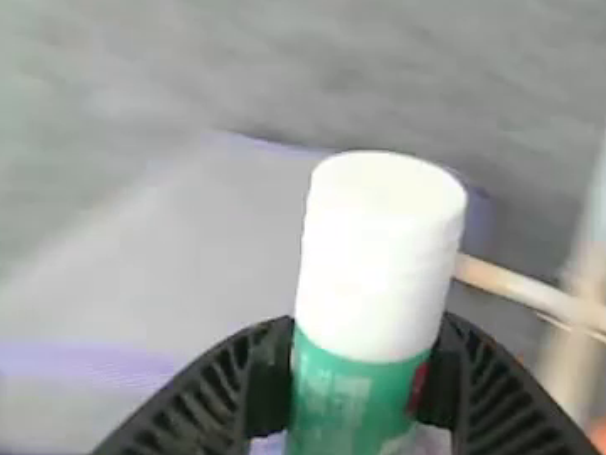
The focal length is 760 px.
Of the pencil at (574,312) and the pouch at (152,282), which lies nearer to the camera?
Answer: Looks like the pencil.
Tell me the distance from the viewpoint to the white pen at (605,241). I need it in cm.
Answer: I'd estimate 31.3 cm.
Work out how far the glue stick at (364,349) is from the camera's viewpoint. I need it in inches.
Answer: It's about 4.2 in away.
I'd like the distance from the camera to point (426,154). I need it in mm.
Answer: The depth is 350 mm.
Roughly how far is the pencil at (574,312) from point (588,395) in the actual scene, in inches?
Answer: Straight line: 1.3 in.
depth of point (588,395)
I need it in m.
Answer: Point (588,395) sits about 0.301 m away.
